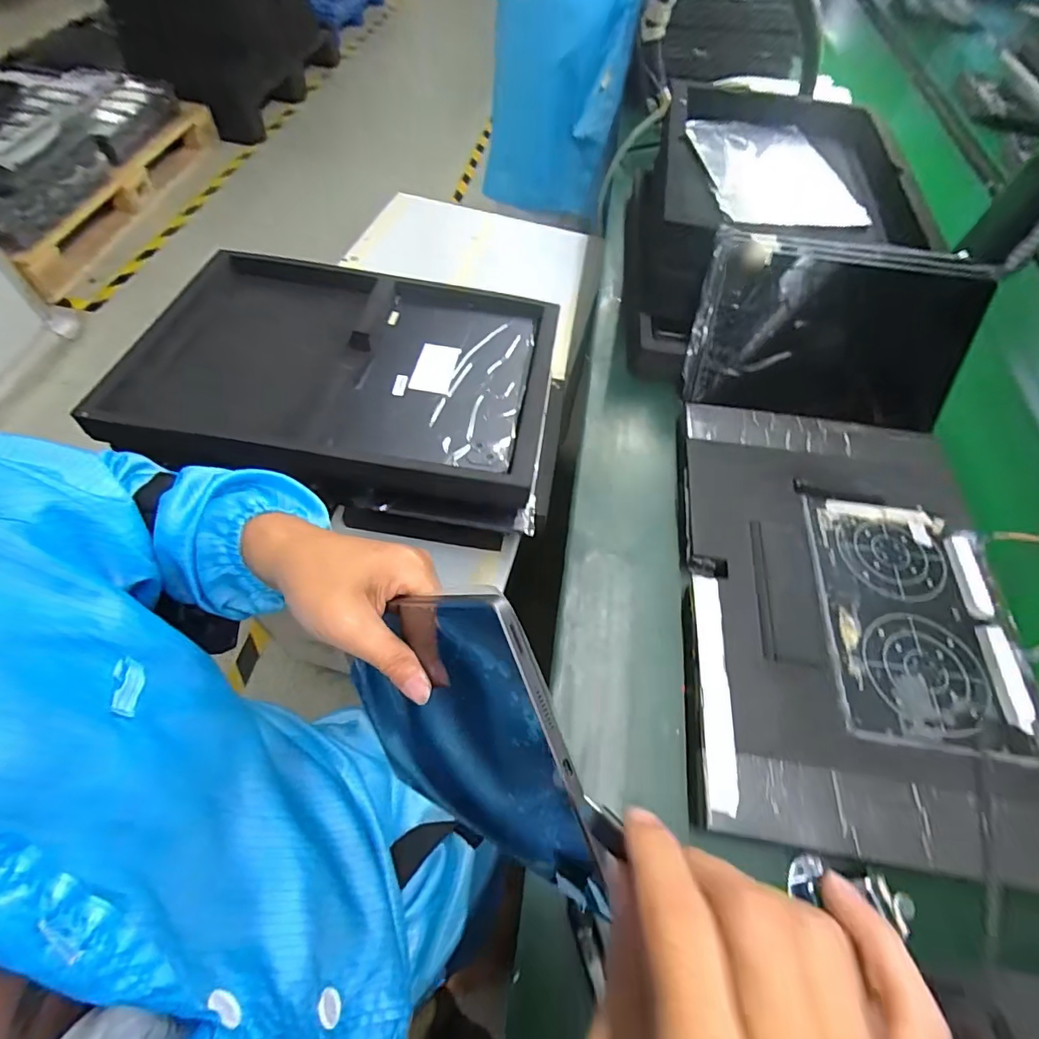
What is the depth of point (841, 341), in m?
0.49
